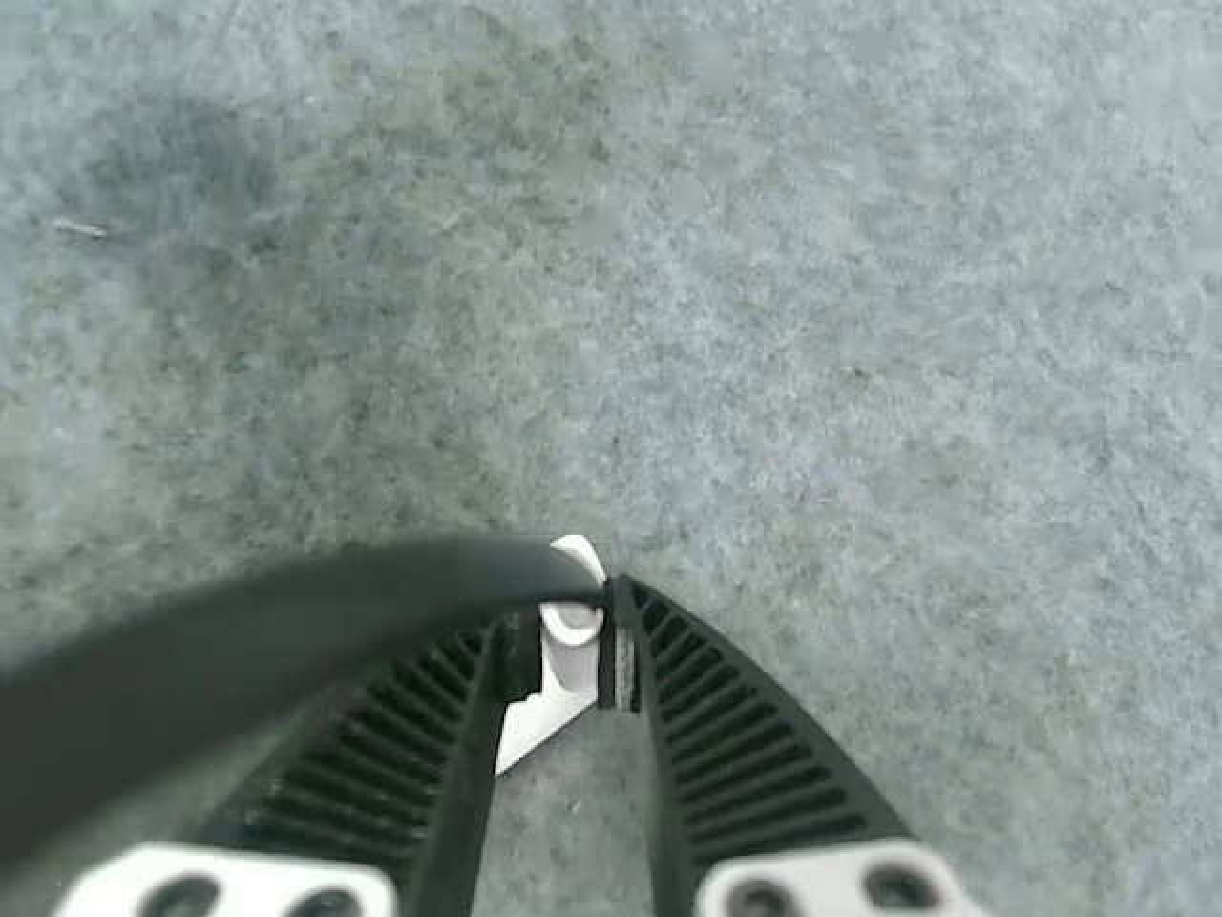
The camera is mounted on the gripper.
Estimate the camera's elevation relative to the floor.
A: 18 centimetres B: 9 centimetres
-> A
